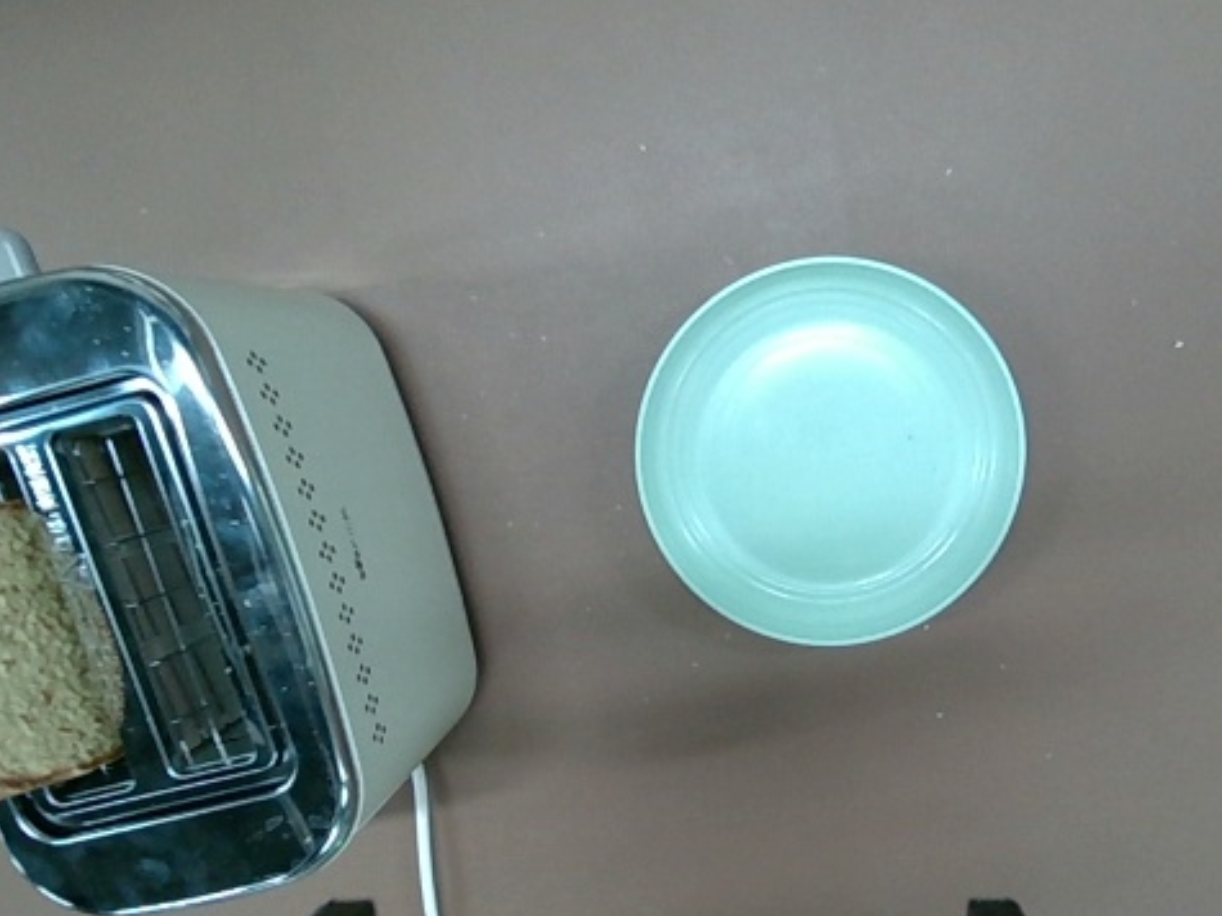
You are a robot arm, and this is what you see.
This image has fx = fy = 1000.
Which side edge of the image, left or right, would the mint-green plate at pixel (829,454) reach if pushed sideways along the longest route out? Return JSON.

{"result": "left"}

If the image were flipped top to bottom before planning, on which side, right or left, would the toaster appear? Return JSON.

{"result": "left"}

